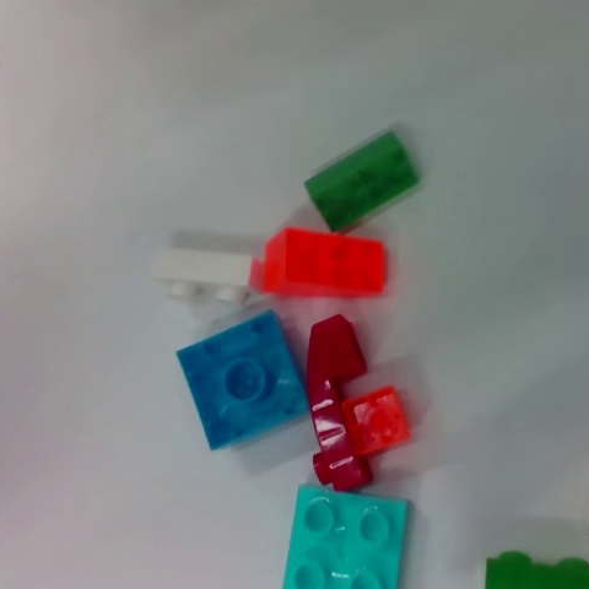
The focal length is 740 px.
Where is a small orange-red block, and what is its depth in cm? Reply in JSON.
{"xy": [307, 263], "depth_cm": 21.6}
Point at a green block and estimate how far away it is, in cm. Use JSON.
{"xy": [361, 183], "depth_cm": 22.6}
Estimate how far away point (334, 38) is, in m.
0.248
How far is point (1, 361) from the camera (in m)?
0.243
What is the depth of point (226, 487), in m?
0.225
